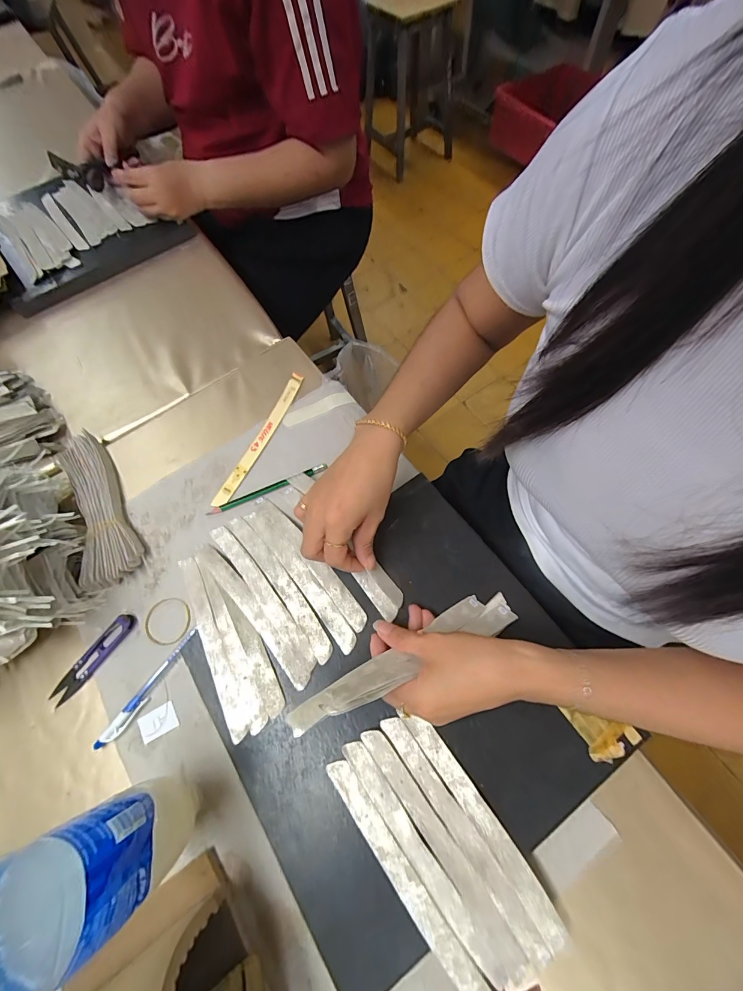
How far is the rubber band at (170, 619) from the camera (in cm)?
39.3
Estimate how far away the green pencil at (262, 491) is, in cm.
44.1
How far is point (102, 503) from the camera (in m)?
0.428
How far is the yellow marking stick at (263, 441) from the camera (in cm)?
47.3
